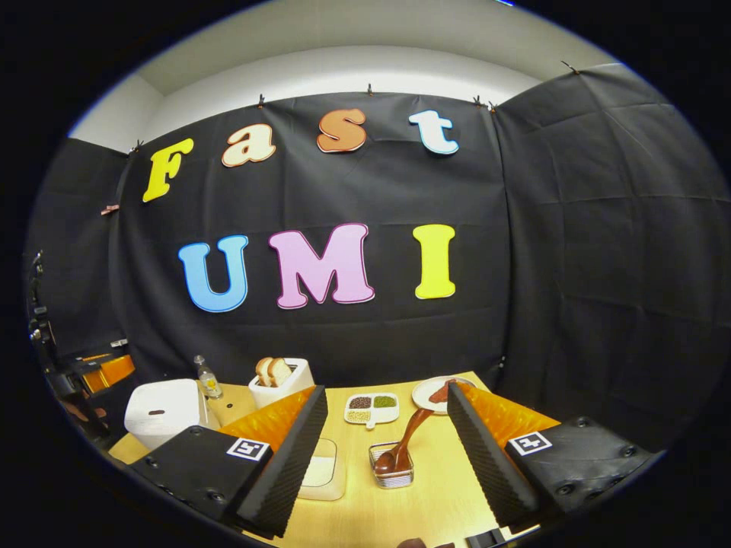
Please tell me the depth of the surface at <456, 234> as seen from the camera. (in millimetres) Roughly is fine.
850 mm
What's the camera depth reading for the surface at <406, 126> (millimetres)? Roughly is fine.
819 mm
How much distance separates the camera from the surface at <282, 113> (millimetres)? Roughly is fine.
793 mm
